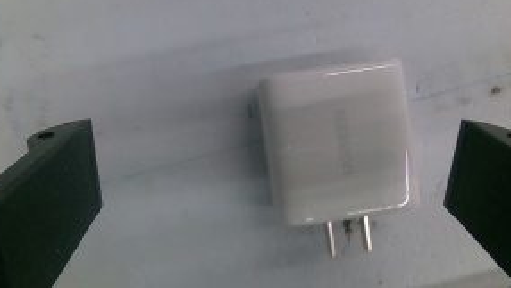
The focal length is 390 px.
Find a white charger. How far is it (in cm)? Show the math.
Pixel: (333, 110)
Opposite edges: (328, 69), (349, 237)
Apparent span = sqrt((349 - 328)**2 + (237 - 69)**2) = 169 px
Real span ~ 6.5 cm
Depth = focal length * real span / apparent span = 390 * 6.5 / 169 = 15.0 cm
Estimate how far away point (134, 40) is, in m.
0.148
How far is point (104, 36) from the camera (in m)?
0.148
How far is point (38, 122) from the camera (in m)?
0.149
